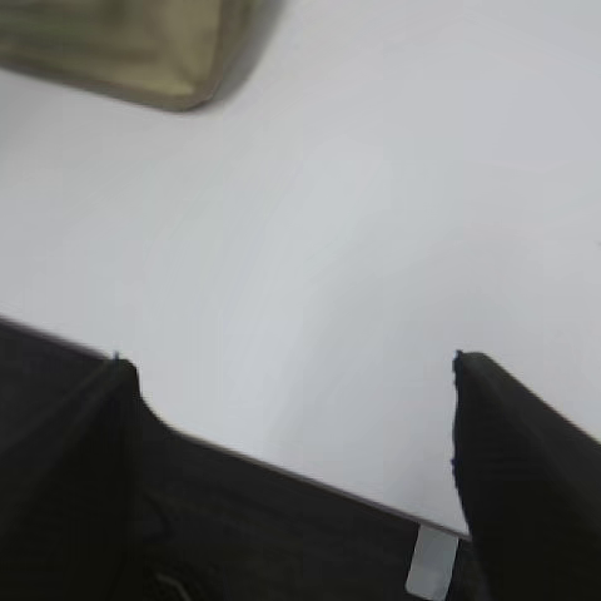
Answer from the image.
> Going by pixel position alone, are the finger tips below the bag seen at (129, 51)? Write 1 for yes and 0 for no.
1
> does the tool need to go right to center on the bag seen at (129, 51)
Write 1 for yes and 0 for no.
0
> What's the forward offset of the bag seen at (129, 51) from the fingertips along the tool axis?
29.6 centimetres
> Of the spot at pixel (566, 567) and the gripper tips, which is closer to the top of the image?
The gripper tips
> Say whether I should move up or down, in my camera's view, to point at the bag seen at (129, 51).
Up
